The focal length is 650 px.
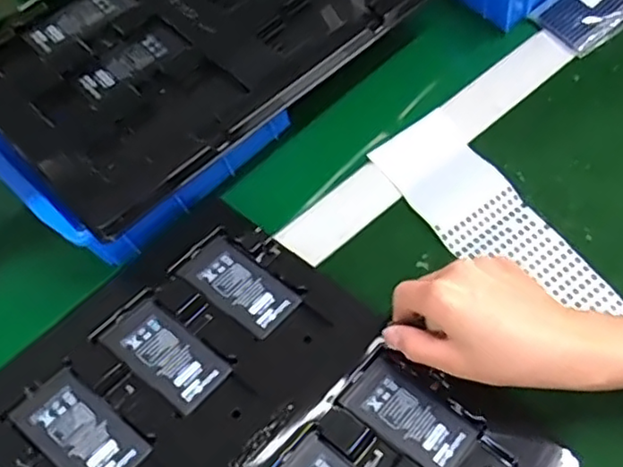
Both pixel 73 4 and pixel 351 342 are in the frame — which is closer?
pixel 351 342

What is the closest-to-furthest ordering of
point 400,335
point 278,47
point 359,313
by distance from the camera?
1. point 400,335
2. point 359,313
3. point 278,47

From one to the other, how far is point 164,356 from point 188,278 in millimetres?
61

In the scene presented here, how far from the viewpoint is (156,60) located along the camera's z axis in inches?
20.86

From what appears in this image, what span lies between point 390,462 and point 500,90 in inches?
12.23

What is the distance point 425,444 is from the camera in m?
0.41

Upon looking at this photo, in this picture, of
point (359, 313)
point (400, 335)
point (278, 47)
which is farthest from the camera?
point (278, 47)

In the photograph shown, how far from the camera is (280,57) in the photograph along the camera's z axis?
51.5 cm

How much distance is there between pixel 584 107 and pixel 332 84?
0.21 meters

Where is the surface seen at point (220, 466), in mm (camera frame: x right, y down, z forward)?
(-54, 146, 415)

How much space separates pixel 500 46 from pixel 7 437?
0.48m

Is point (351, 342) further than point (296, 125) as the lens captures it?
No

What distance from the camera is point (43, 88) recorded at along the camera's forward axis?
52.4 cm

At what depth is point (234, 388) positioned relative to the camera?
44.4cm

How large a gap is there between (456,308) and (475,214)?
134 mm

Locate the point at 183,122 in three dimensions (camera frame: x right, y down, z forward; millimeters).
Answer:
(-87, -79, 488)

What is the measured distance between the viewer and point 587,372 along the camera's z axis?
35.9 cm

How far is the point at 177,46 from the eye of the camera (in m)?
0.53

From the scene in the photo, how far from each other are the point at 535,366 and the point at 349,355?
0.14m

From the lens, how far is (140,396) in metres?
0.45

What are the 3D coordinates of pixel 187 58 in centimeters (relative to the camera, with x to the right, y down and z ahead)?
(-9.1, -13.3, 52.3)

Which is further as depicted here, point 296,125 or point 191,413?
point 296,125

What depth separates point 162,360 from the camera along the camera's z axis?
459mm
